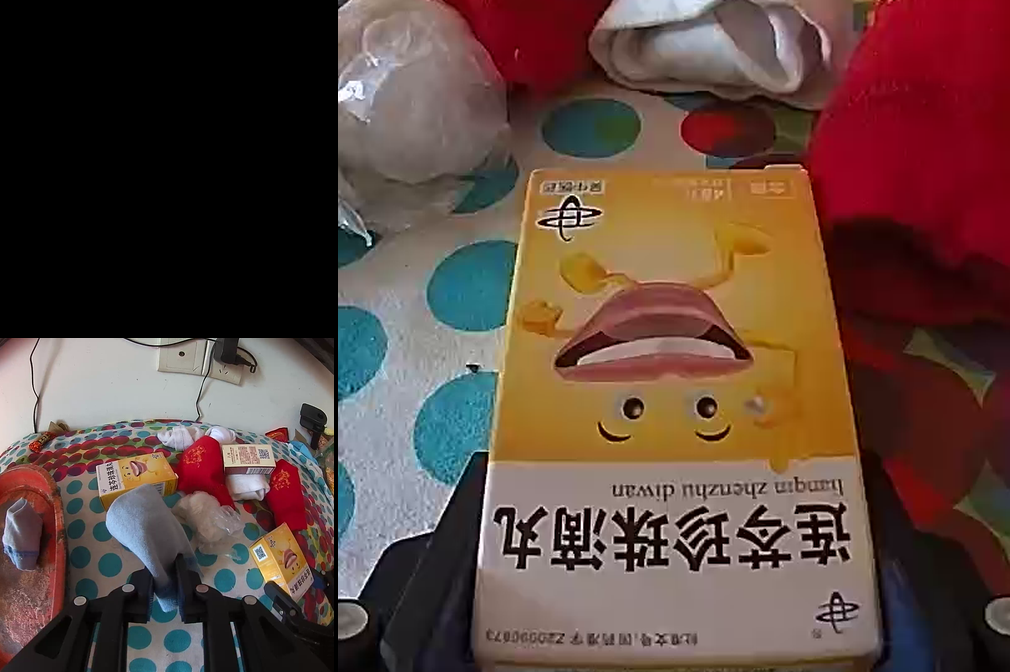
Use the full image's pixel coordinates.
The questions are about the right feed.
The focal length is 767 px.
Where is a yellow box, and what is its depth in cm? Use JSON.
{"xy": [674, 416], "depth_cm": 10.2}
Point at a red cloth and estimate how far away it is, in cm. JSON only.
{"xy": [960, 129], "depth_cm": 12.5}
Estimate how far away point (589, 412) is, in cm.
10.3
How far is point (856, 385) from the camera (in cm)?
14.0
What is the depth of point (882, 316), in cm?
14.9
